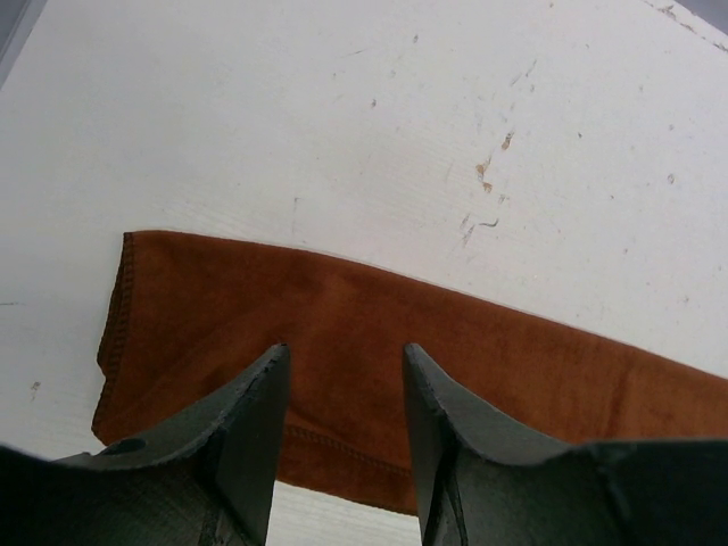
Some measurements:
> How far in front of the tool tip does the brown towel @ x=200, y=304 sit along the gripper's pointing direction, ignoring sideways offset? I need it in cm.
The approach depth from the fingertips to the brown towel @ x=200, y=304 is about 8.7 cm.
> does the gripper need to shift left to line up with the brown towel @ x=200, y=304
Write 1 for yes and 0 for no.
1
